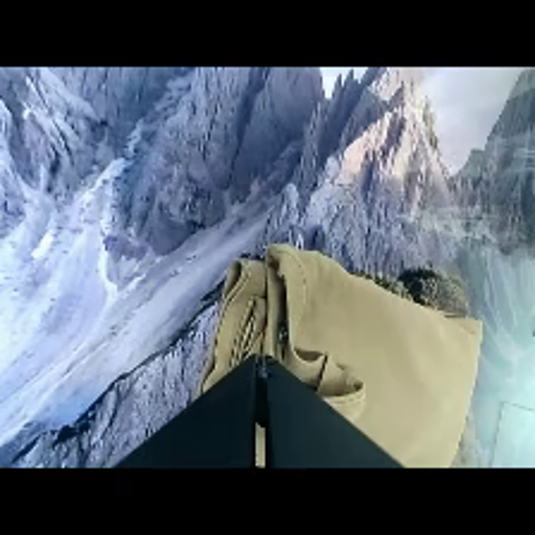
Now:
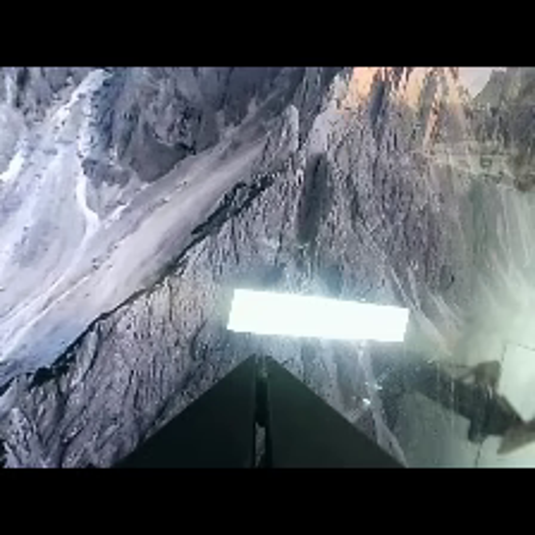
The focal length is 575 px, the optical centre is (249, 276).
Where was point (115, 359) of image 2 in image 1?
[132, 417]
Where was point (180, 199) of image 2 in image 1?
[190, 270]
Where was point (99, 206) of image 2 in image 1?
[118, 278]
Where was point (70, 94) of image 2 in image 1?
[95, 180]
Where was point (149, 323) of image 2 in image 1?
[163, 383]
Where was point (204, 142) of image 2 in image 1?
[212, 218]
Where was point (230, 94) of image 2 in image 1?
[235, 176]
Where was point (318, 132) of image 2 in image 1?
[315, 206]
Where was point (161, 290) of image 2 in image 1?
[174, 352]
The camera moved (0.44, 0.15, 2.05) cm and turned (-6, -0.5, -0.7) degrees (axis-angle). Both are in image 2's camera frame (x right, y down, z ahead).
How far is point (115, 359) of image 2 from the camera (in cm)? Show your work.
Same point in image 1: (132, 417)
Lens distortion: small
With the camera's turn undone = (132, 417) rotated by (6, 0.5, 0.7) degrees = (138, 353)
Shift in x = 138 − 115 = 23 px
Pixels from centre = 138 − 249 = -111 px
Depth = (focal length × move right − pixels from centre × move ahead) ÷ shift = (575 × 0.44 − (-111) × 2.05) ÷ 23 = (253 − (-227.55)) ÷ 23 = 480.55 ÷ 23 = 20.9 cm
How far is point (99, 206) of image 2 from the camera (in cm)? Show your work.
Same point in image 1: (118, 278)
Lens distortion: small
With the camera's turn undone = (118, 278) rotated by (6, 0.5, 0.7) degrees = (123, 216)
Shift in x = 123 − 99 = 24 px
Pixels from centre = 123 − 249 = -126 px
Depth = (focal length × move right − pixels from centre × move ahead) ÷ shift = (575 × 0.44 − (-126) × 2.05) ÷ 24 = (253 − (-258.3)) ÷ 24 = 511.3 ÷ 24 = 21.3 cm
